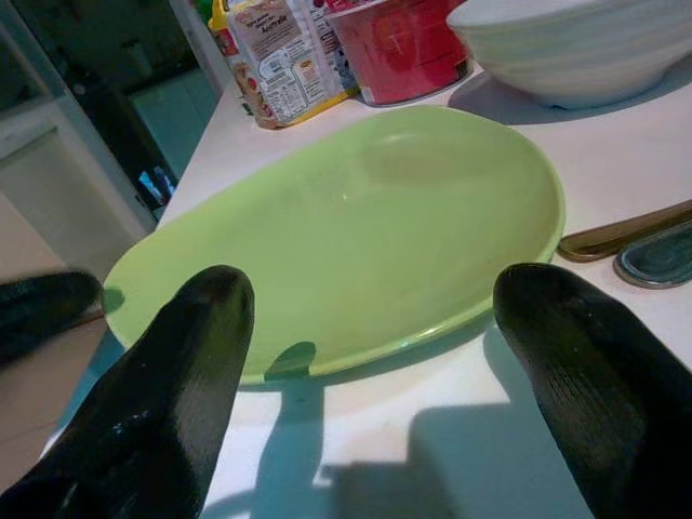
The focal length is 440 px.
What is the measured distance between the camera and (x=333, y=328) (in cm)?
16.8

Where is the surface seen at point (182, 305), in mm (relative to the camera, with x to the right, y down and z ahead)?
(-30, 9, 81)

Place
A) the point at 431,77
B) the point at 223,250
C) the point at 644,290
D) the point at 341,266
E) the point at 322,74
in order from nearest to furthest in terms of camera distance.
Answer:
the point at 644,290, the point at 341,266, the point at 223,250, the point at 431,77, the point at 322,74

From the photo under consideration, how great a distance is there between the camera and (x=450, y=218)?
0.199 meters

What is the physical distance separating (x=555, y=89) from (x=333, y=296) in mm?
171

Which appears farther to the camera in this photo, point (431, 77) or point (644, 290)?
point (431, 77)

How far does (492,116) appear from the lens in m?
0.292

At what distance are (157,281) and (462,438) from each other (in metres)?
0.186

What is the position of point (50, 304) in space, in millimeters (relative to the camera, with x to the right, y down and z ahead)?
(-119, 19, 177)

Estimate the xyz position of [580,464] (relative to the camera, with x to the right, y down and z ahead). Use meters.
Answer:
(0.040, 0.035, 0.073)

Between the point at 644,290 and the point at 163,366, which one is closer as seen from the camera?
the point at 163,366

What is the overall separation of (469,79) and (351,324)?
294 mm

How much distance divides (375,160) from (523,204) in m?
0.121

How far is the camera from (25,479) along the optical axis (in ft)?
0.167

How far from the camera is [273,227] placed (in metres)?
0.260

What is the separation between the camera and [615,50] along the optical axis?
0.206m

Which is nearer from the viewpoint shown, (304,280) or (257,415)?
(257,415)

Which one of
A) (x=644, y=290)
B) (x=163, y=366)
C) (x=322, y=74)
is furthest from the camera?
(x=322, y=74)

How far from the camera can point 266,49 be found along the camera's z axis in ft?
1.344

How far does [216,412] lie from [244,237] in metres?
0.193

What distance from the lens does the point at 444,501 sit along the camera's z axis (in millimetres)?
107

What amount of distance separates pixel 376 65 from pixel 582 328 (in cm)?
34.3

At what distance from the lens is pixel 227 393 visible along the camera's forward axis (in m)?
0.085
